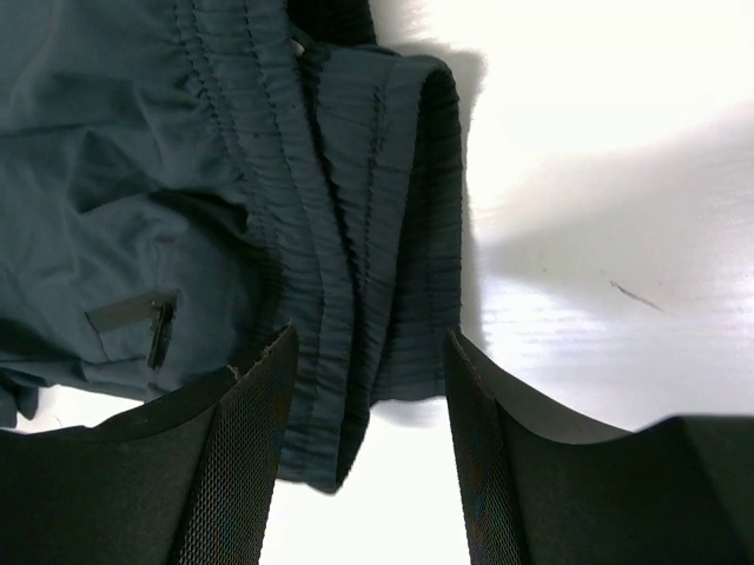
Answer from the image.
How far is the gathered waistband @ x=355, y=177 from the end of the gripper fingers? About 2.5 in from the gathered waistband @ x=355, y=177.
